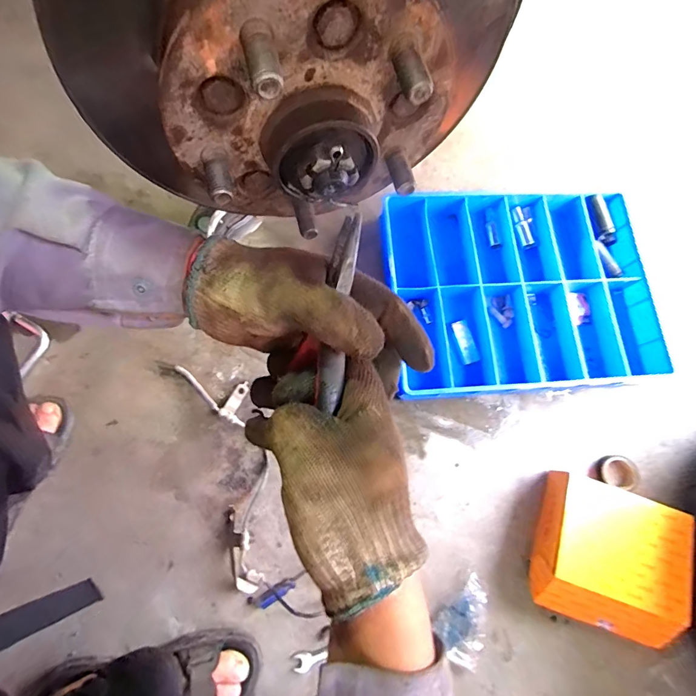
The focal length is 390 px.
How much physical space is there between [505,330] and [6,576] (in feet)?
2.691

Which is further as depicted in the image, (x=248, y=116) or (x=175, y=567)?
(x=175, y=567)

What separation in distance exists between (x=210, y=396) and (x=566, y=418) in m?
0.589

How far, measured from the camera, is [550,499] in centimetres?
59.2

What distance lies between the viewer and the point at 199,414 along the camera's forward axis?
62.4cm

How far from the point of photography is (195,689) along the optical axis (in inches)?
18.70

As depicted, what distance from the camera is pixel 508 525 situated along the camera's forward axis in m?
0.618

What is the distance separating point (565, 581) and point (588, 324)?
40.6cm

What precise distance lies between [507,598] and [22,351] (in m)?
0.841

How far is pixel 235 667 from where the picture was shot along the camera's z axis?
20.18 inches

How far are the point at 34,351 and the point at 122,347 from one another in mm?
131

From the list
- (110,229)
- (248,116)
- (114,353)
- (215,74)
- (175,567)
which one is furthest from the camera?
(114,353)

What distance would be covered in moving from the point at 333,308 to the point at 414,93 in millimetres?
108

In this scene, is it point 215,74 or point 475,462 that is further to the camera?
point 475,462

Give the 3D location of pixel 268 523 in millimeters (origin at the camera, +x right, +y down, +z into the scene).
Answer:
(-120, 264, 591)

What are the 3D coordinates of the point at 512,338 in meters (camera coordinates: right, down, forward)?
(0.276, -0.016, 0.659)

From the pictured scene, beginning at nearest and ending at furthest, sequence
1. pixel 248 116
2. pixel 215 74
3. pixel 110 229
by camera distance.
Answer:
pixel 215 74
pixel 248 116
pixel 110 229

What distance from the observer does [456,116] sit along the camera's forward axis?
0.294 meters

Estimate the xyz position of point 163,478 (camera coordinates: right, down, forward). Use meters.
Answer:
(-0.283, 0.200, 0.603)

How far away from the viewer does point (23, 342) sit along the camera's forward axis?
63.3cm

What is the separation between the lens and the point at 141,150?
261 millimetres

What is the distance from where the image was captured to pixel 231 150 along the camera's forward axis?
22.5cm

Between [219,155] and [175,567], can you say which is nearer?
[219,155]
